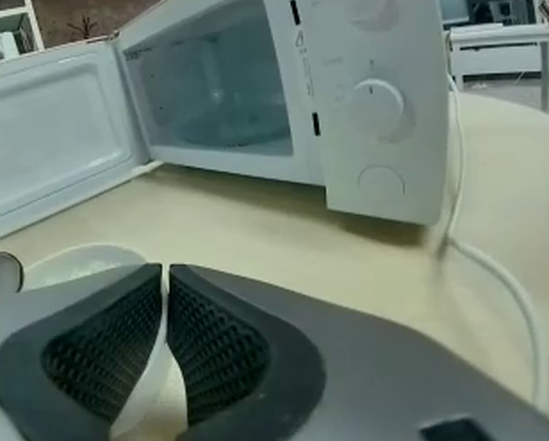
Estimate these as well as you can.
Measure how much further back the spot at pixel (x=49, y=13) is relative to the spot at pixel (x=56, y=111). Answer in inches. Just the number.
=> 51.8
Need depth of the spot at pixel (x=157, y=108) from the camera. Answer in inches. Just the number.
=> 15.8
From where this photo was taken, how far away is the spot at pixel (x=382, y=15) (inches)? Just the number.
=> 5.7
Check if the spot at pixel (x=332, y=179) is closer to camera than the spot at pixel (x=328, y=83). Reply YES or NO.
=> NO
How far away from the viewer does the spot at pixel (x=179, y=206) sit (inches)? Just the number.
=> 13.3
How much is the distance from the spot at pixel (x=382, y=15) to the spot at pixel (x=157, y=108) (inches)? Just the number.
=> 15.0
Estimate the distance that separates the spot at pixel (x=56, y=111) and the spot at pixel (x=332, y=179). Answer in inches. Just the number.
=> 15.3
